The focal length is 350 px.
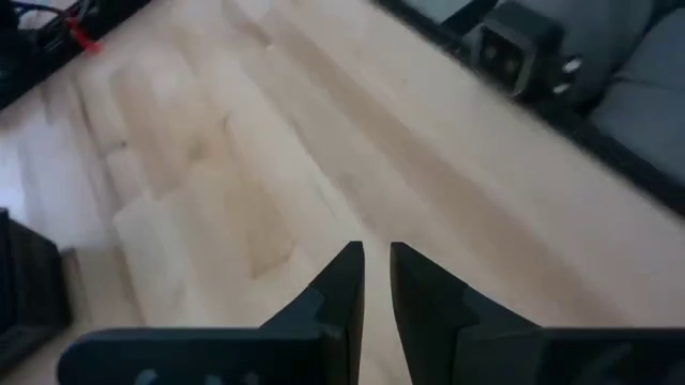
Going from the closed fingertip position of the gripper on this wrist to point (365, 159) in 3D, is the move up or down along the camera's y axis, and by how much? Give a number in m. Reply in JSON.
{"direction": "up", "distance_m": 0.048}

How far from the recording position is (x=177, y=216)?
302 millimetres

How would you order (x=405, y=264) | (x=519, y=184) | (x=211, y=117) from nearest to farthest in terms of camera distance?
1. (x=405, y=264)
2. (x=519, y=184)
3. (x=211, y=117)

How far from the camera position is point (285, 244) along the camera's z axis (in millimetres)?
268

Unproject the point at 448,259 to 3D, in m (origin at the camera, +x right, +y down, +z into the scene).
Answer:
(0.071, 0.043, 0.237)

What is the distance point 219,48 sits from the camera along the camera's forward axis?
1.205 feet

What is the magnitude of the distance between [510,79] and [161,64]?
0.357 metres

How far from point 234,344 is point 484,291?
0.727 ft

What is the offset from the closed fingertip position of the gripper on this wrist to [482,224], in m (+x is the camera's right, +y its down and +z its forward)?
(0.085, 0.000, 0.130)

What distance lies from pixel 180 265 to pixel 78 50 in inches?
13.58

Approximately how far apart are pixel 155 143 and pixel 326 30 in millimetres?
201

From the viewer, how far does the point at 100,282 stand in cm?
29.7

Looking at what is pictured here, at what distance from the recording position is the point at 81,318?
0.944 feet

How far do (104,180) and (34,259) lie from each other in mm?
92

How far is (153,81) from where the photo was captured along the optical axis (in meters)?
0.376

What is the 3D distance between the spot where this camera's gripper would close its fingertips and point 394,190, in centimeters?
15.5

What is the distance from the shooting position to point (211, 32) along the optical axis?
0.381 meters

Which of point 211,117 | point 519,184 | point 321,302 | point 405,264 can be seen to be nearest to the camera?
point 321,302

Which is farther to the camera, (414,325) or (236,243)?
(236,243)

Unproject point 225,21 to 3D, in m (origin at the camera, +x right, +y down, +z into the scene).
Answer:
(-0.134, -0.194, 0.383)

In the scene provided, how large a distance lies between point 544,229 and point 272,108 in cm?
24.0

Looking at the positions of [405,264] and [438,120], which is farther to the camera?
[438,120]

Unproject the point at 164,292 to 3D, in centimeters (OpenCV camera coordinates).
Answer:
(-14.7, 7.8, 27.9)

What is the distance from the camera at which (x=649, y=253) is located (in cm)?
21.3

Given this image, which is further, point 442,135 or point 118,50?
point 118,50

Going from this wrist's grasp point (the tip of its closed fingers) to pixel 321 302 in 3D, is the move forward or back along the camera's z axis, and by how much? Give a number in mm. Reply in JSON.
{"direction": "back", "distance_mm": 43}

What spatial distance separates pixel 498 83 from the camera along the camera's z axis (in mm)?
250
